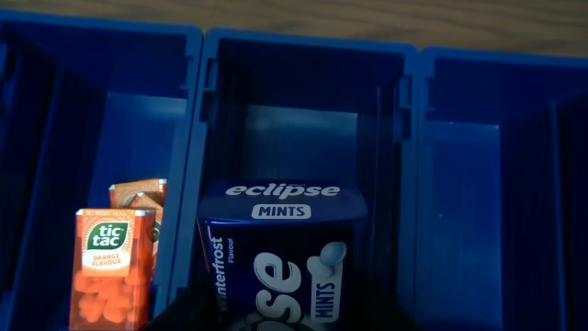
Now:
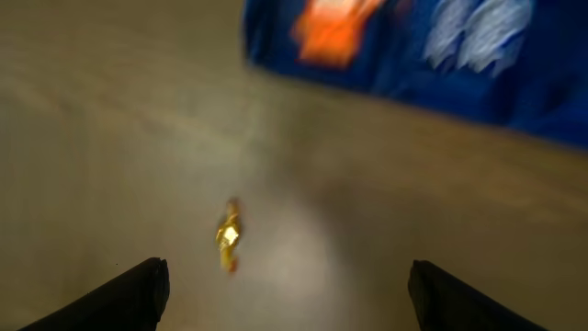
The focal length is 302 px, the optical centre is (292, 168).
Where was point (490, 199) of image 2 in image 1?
out of view
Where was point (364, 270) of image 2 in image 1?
out of view
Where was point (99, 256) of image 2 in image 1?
out of view
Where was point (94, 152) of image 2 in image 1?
out of view
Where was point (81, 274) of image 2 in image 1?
out of view
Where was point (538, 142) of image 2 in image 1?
out of view
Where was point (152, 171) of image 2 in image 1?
out of view
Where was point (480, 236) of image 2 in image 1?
out of view
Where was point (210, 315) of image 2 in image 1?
out of view
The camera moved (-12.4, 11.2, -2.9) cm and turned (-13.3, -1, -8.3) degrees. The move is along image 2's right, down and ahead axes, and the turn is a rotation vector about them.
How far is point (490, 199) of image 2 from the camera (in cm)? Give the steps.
Match in image 1: out of view, so can't triangulate
Depth ≈ 25.5 cm
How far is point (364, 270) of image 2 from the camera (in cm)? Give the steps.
Match in image 1: out of view, so can't triangulate
Depth ≈ 25.9 cm
